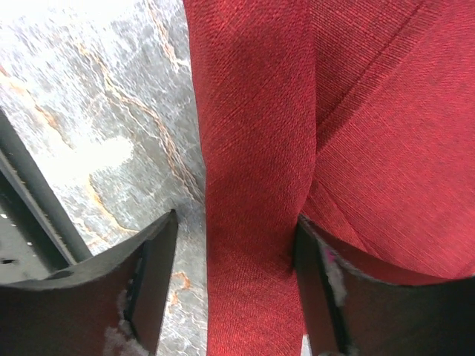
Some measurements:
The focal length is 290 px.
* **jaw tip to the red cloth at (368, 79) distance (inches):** 3.6
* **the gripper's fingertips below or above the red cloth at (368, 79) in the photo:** below
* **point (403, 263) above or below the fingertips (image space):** below
